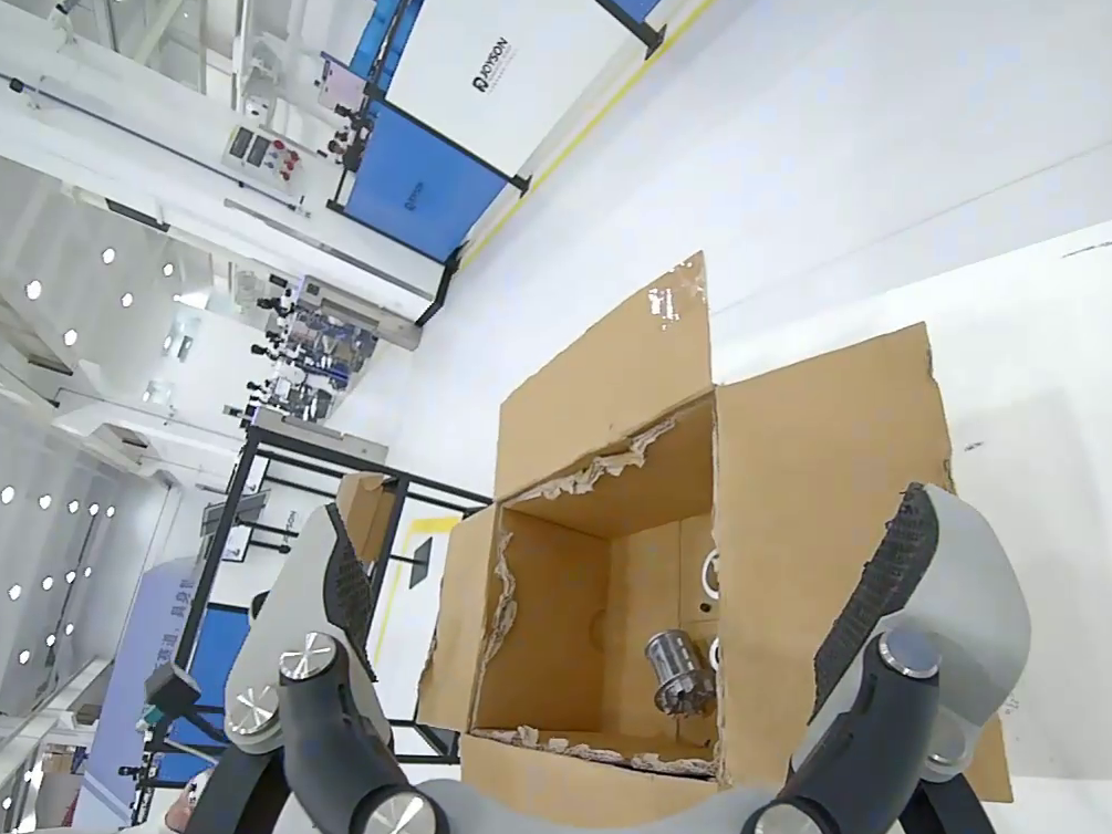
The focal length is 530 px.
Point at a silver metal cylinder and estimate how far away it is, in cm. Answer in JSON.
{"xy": [686, 685], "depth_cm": 44.8}
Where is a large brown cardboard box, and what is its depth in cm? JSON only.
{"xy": [632, 466], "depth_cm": 43.9}
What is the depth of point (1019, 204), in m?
1.010
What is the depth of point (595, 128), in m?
3.069
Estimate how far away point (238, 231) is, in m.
4.114
